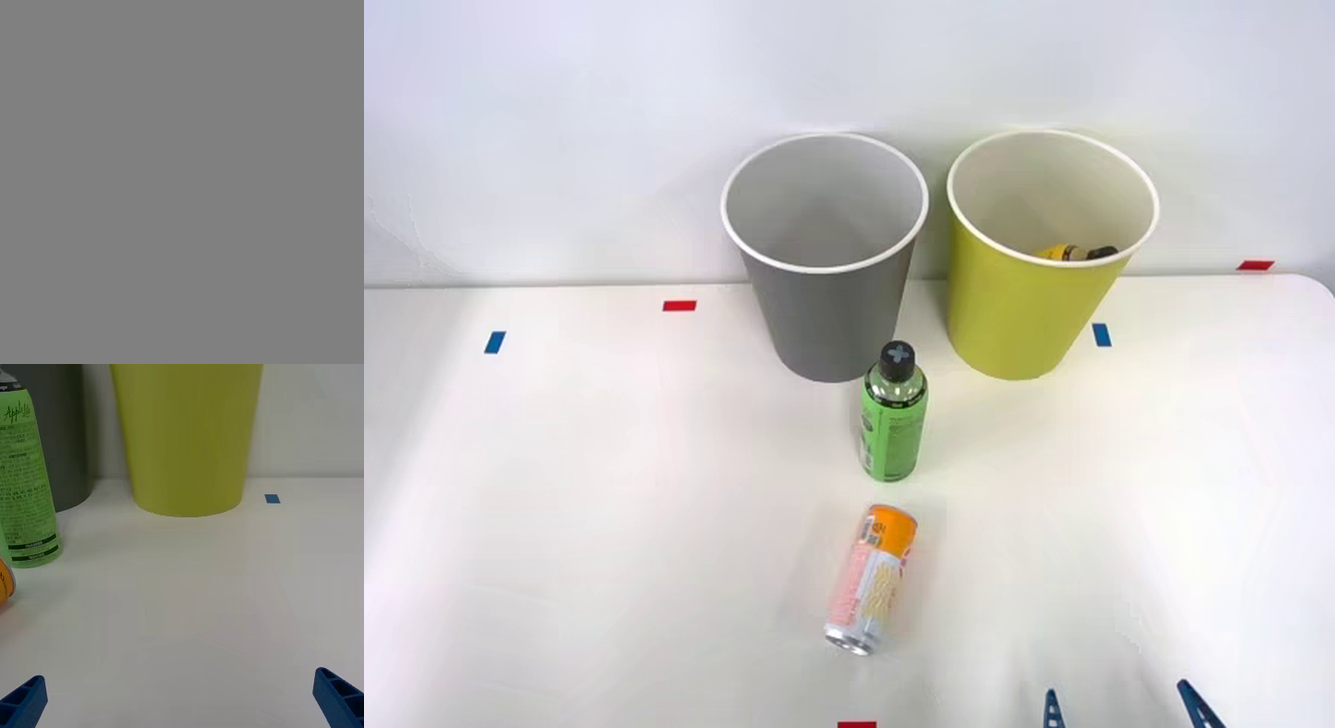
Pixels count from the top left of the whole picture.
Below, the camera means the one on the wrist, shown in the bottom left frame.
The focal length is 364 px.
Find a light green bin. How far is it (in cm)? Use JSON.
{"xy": [188, 402], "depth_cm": 39.7}
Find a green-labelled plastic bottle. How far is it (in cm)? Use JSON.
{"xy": [8, 456], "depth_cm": 30.8}
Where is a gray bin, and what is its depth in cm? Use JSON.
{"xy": [47, 392], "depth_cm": 42.1}
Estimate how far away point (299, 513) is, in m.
0.485
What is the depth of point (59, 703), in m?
0.228
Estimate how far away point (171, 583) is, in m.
0.343
